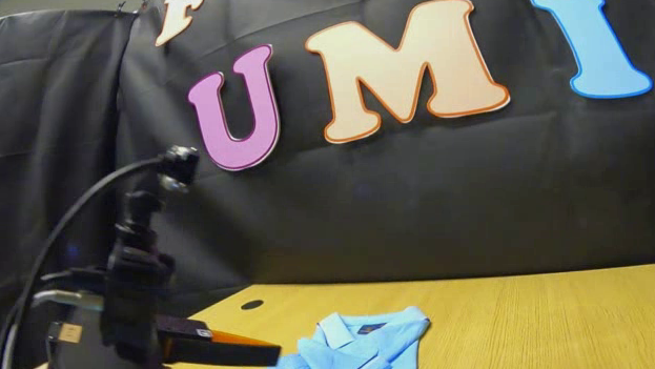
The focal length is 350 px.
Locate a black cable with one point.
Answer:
(31, 289)

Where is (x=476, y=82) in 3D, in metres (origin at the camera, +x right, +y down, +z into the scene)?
(0.256, -0.225, 0.548)

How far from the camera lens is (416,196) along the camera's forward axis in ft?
2.009

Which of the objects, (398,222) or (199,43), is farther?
(199,43)

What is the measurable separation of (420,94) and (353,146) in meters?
0.171

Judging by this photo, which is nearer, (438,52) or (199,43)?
(438,52)

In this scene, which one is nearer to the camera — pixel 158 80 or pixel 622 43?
pixel 622 43

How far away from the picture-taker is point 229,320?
0.601m

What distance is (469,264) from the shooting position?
57.9 cm

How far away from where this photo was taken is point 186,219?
867mm

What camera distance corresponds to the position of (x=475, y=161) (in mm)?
559

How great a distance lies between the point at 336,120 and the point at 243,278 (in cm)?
49.6

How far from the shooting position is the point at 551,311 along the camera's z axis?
1.180 ft

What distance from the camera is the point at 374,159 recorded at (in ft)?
2.104

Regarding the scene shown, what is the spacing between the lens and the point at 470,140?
0.560 metres

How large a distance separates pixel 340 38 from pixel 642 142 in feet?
2.073

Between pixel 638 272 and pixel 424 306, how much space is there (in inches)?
15.79

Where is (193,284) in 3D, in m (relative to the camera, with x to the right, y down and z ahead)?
(-0.389, 0.295, 0.863)
